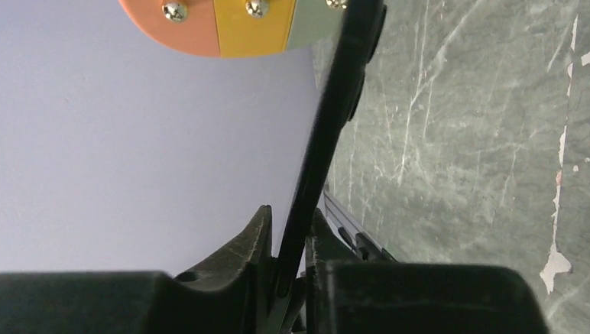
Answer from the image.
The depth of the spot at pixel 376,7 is 0.073m.
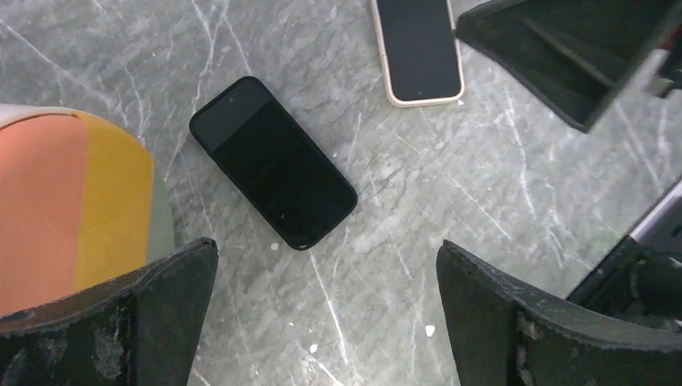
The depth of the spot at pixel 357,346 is 0.346m.
